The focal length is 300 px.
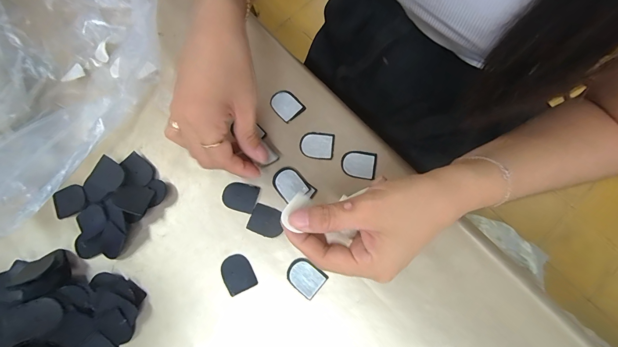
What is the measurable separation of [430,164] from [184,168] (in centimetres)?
28.8

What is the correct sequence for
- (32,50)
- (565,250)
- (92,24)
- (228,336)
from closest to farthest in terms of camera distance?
(228,336)
(32,50)
(92,24)
(565,250)

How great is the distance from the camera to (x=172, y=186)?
29.7cm

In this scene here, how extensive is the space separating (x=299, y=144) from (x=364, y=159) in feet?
0.222

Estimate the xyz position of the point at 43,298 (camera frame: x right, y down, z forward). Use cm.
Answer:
(-21.8, 10.2, 24.5)

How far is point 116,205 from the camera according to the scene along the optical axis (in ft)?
0.905

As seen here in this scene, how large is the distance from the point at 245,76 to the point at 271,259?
165mm

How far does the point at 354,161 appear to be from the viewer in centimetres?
29.8

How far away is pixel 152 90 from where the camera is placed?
1.038ft

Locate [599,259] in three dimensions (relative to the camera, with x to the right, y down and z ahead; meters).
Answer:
(0.967, 0.287, 0.991)

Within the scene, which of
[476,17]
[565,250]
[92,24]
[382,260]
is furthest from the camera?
[565,250]

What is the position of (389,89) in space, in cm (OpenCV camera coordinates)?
(10.7, -11.3, 39.7)

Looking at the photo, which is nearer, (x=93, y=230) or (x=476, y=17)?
(x=476, y=17)

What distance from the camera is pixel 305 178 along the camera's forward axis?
29.8cm

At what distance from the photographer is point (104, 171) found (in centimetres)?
28.9

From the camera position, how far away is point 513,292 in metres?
0.273

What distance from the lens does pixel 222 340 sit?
0.878 ft

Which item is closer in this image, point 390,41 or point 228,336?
point 228,336

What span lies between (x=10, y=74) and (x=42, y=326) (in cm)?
23.3

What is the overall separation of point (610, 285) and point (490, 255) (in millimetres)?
1090

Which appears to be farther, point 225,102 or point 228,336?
point 228,336

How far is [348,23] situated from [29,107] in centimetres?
37.4

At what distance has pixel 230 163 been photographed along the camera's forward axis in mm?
245
